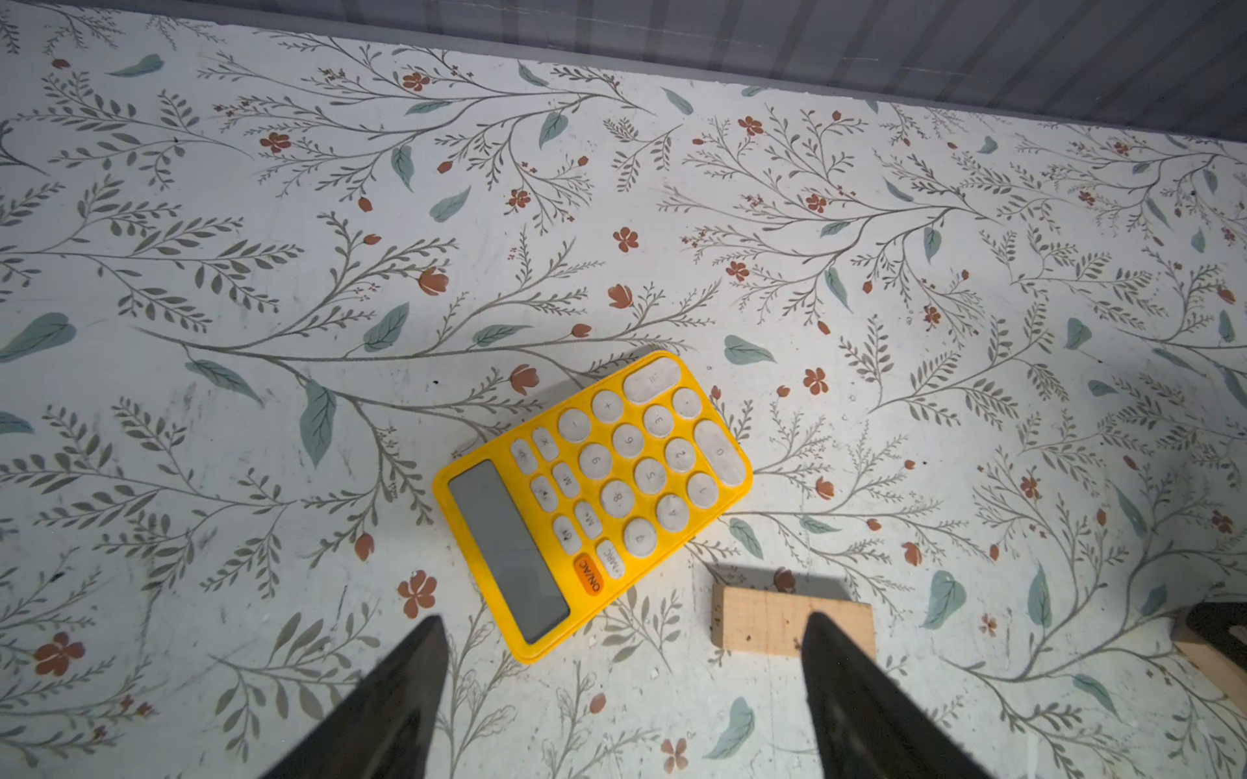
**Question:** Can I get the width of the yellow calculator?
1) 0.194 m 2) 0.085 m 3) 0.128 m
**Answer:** 2)

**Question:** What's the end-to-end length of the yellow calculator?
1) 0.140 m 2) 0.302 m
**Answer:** 1)

